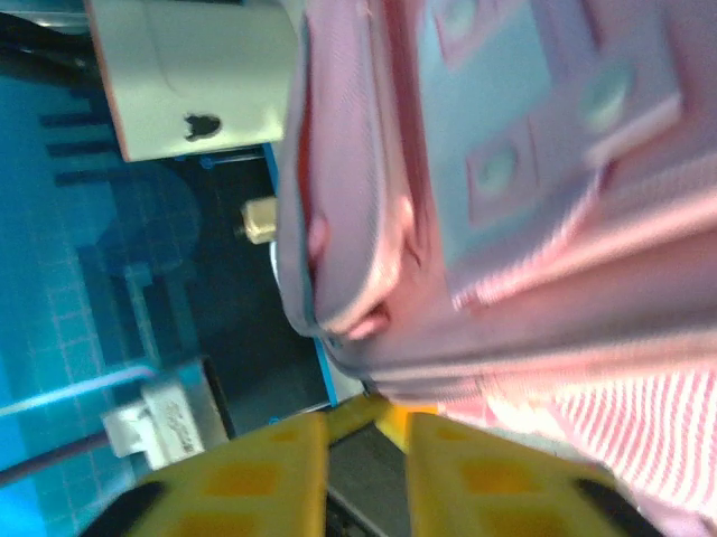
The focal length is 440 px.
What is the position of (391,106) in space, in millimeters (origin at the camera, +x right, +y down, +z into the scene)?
(13, -67, 177)

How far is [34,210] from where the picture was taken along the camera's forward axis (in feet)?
1.980

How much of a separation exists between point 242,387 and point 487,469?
66.4cm

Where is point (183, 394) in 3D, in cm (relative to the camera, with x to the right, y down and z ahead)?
(-6.6, 4.6, 16.3)

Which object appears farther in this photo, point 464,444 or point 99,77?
point 99,77

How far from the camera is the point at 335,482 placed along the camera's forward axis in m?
0.173

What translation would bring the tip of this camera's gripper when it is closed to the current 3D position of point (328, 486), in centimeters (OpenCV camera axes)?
(-1.4, 4.9, 7.9)

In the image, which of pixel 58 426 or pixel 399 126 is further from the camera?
pixel 58 426

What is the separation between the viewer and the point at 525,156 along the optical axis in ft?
0.429

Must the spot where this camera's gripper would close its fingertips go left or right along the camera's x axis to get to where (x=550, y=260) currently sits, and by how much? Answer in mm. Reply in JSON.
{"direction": "right", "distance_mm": 49}

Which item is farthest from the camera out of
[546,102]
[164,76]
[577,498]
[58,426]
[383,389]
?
[58,426]

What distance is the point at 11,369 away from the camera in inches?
22.65

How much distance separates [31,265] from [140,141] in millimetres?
288

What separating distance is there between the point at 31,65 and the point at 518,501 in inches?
21.23

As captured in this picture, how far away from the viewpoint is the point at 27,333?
1.925 ft

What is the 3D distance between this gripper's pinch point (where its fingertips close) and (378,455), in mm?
97

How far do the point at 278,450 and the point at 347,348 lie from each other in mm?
154

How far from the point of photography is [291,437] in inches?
3.09

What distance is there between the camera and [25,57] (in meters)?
0.411

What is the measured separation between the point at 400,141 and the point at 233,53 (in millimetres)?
366

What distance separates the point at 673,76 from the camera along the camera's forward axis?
9.4 centimetres

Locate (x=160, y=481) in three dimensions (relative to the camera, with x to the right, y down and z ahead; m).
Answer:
(-0.029, 0.031, 0.064)

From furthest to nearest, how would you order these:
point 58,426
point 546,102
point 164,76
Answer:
point 58,426 > point 164,76 > point 546,102

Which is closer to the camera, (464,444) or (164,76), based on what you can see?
(464,444)

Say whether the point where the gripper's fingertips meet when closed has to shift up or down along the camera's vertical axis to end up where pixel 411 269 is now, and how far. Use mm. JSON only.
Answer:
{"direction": "up", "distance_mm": 36}

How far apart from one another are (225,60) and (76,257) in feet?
1.208

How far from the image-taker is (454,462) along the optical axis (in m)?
0.069
